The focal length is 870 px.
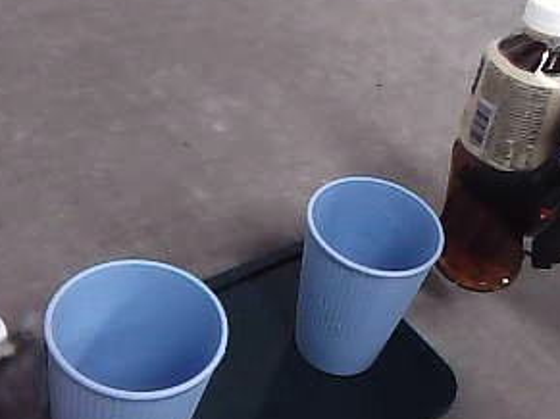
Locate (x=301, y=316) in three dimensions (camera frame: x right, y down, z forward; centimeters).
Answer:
(1.4, 6.8, 56.4)

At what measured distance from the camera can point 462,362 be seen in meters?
0.61

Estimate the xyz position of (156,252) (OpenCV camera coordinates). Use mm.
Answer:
(-86, 30, 632)

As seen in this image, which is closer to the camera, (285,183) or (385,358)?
(385,358)

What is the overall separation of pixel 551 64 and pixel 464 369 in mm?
224

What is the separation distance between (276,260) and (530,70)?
237 mm

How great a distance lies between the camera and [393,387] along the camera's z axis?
0.57 meters

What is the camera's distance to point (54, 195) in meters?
0.65

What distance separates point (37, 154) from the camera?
0.68 m

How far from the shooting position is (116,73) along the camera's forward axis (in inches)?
30.79

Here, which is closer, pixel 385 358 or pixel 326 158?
pixel 385 358

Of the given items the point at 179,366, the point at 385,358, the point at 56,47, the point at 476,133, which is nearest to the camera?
the point at 179,366

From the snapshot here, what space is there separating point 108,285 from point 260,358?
146 millimetres

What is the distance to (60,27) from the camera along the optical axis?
0.82m

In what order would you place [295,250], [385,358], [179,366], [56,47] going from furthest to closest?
[56,47], [295,250], [385,358], [179,366]

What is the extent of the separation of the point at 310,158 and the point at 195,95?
0.398 ft

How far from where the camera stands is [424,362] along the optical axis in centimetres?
59.6

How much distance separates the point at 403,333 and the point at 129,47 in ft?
1.27

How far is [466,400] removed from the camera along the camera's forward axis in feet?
1.90

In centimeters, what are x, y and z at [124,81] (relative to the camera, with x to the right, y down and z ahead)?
(-13.5, -11.2, 77.5)

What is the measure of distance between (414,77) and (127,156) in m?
0.33

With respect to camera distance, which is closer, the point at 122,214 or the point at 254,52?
the point at 122,214

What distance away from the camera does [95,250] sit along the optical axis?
62.2 centimetres
